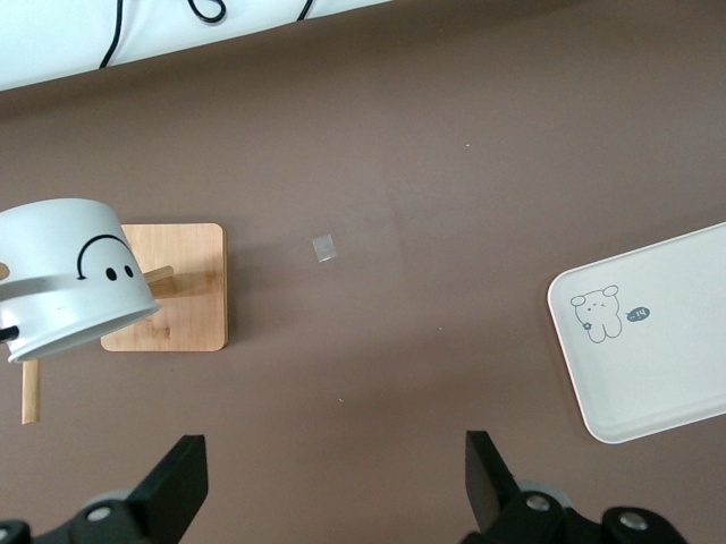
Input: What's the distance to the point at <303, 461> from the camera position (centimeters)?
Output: Its depth is about 55.0 centimeters.
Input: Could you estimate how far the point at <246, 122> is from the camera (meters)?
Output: Somewhere near 0.552 meters.
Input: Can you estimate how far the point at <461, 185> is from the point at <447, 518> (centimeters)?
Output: approx 41.3 centimeters
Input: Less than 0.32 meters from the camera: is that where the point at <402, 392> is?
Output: No
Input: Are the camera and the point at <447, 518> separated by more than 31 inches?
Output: No
